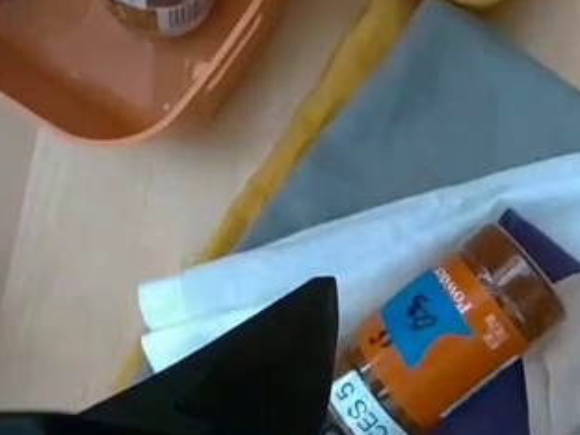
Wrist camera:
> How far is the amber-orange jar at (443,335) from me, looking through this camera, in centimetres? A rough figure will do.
19cm
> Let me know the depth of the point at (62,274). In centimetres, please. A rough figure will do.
27cm
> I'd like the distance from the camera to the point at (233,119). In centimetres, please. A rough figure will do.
26cm
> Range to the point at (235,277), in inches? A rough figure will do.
9in
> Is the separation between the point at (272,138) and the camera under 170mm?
nope
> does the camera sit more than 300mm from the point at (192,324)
nope
